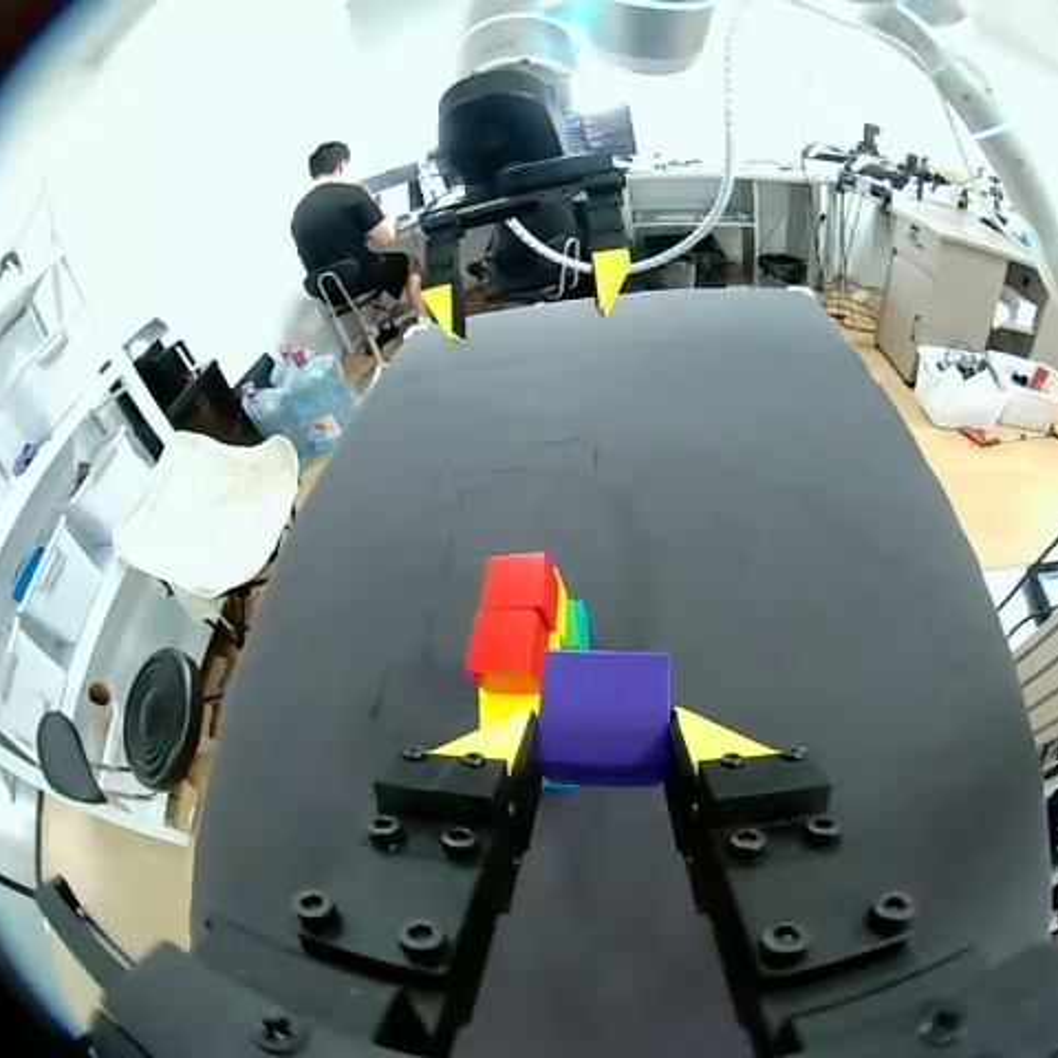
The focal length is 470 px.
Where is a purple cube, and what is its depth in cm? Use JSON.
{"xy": [602, 710], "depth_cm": 10.2}
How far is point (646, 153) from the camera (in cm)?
189.2
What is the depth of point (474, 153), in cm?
20.2
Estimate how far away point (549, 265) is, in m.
1.642
